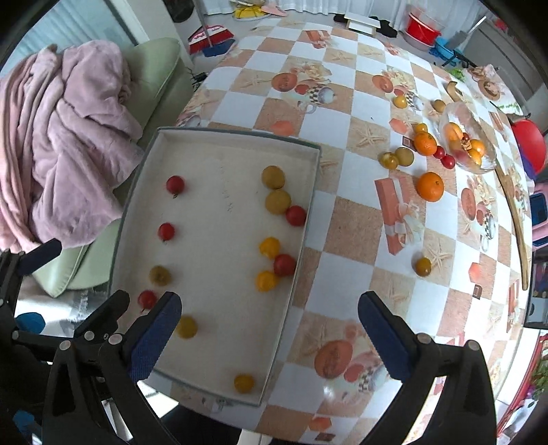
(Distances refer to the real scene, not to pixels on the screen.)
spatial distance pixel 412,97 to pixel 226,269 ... 41.4 cm
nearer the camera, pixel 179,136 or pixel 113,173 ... Pixel 179,136
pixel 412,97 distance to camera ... 25.0 cm
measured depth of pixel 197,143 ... 25.1 cm
